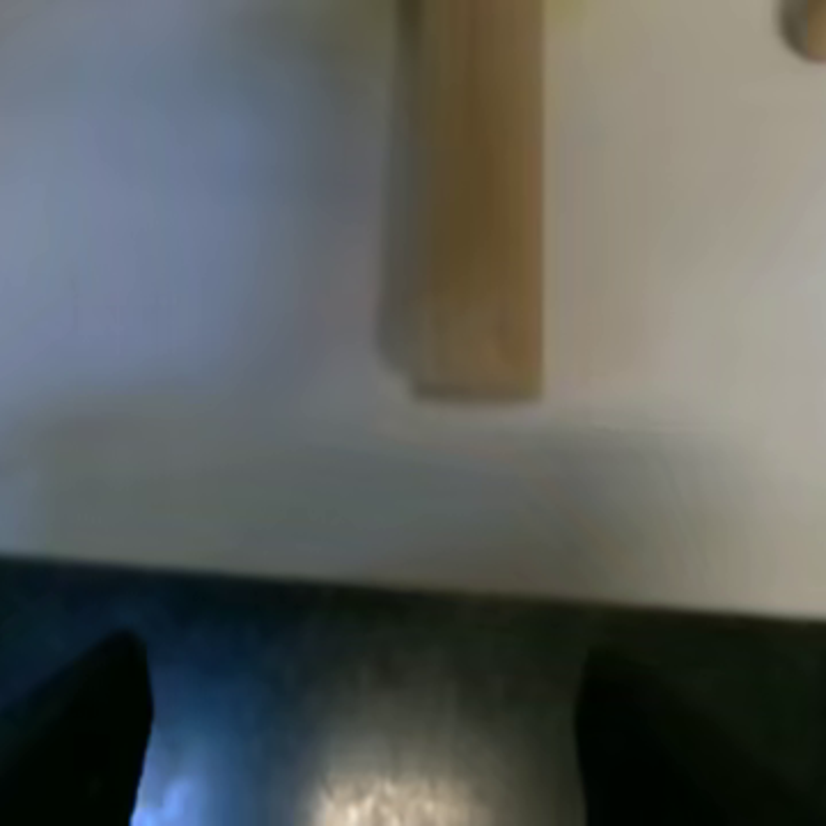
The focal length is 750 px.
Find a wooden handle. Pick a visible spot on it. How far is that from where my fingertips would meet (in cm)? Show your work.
Where the fingertips would meet: pixel (365, 651), depth ≈ 9.9 cm
Wooden handle: pixel (482, 44), depth ≈ 9.1 cm
Ahead = object depth - fingertip depth = 9.1 - 9.9 = -0.8 cm
Right of the fingertips ≈ 1.4 cm
Down from the fingertips ≈ -7.6 cm
Total distance = √(ahead² + right² + down²) = √((-0.8)² + 1.4² + (-7.6)²) = 7.8 cm
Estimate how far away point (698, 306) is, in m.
0.102
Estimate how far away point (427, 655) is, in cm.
18.4
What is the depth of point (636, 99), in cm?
10.3
